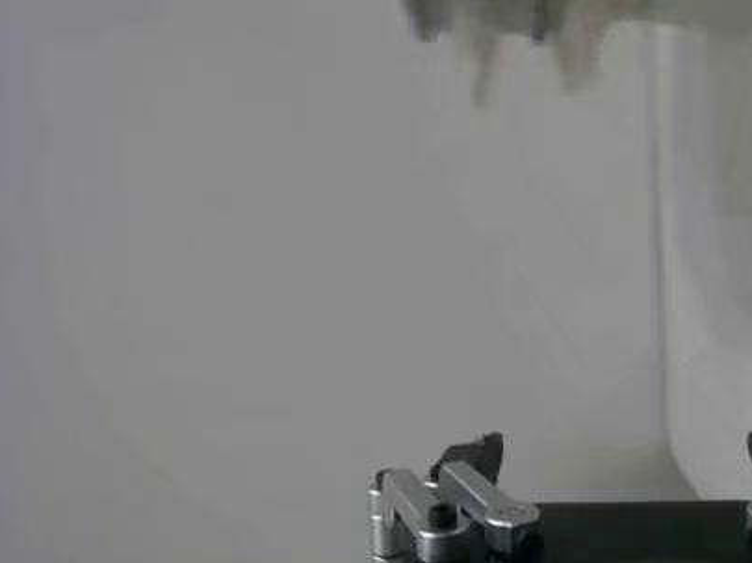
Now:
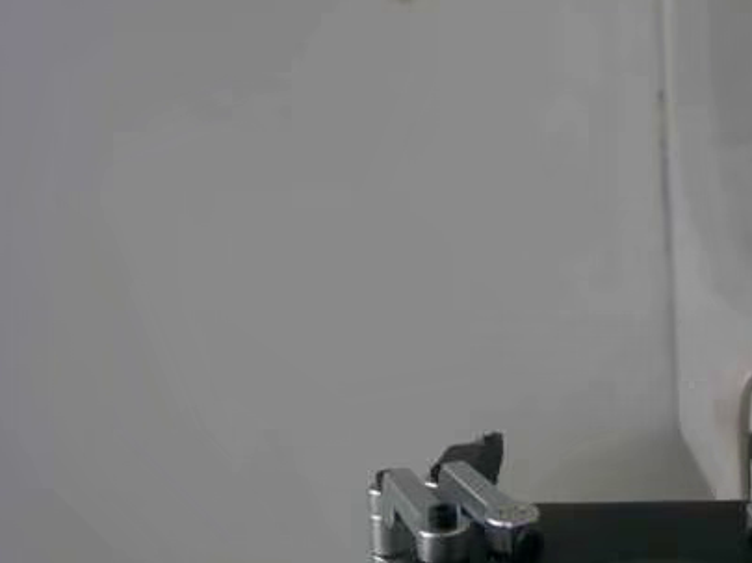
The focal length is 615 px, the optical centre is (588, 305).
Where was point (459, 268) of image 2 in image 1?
[476, 312]
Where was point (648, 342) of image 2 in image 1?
[644, 377]
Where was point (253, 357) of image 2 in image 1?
[282, 395]
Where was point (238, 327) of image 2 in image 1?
[269, 368]
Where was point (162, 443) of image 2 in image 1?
[190, 477]
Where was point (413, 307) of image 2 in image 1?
[433, 348]
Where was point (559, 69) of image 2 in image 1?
[569, 138]
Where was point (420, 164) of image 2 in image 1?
[443, 220]
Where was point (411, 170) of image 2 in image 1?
[434, 224]
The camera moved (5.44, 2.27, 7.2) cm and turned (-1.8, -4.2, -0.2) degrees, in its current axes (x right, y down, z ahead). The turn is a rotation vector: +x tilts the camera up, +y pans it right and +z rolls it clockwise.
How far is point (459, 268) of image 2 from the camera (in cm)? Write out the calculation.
Same point in image 1: (476, 312)
Lens distortion: small
Without the rotation = (476, 312) rotated by (1.8, 4.2, 0.2) degrees = (522, 292)
Disparity in x = 522 - 459 = 63 px
Pixels from centre = 522 - 588 = -66 px
Depth = (focal length × move right - pixels from centre × move ahead) / disparity = (615 × 5.44 - (-66) × 7.2) / 63 = (3345.6 - (-475.2)) / 63 = 3820.8 / 63 = 60.6 cm
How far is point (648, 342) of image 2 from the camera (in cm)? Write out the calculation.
Same point in image 1: (644, 377)
Lens distortion: small
Without the rotation = (644, 377) rotated by (1.8, 4.2, 0.2) degrees = (689, 358)
Disparity in x = 689 - 648 = 41 px
Pixels from centre = 689 - 588 = 101 px
Depth = (focal length × move right - pixels from centre × move ahead) / disparity = (615 × 5.44 - 101 × 7.2) / 41 = (3345.6 - 727.2) / 41 = 2618.4 / 41 = 63.9 cm
